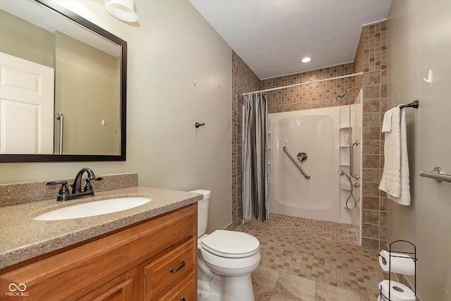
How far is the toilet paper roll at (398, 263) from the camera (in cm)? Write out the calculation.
Opposite edges: (378, 259), (414, 266)
True size ≈ 20.7 cm
Apparent size = √((414 - 378)² + (266 - 259)²) = 37 px
Focal length ≈ 200 px
Distance from the camera = focal length · true size / apparent size = 200 · 20.7 / 37 = 111.9 cm
